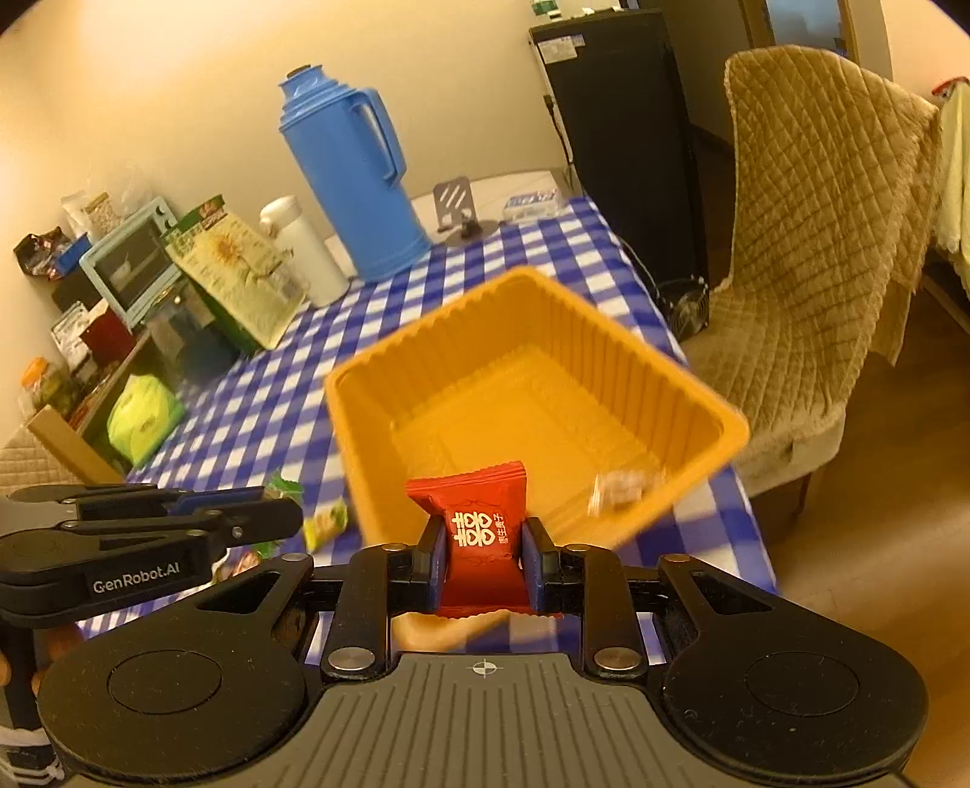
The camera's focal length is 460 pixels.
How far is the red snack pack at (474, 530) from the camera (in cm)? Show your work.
Physical size ≈ 4.3 cm
Edge pixels: (464, 473), (489, 611)
Size in pixels = √((489 - 464)² + (611 - 473)²) = 140 px
Depth = focal length · physical size / size in pixels = 460 · 4.3 / 140 = 14.1 cm
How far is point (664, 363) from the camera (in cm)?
26.6
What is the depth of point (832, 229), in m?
0.49
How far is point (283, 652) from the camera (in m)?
0.06
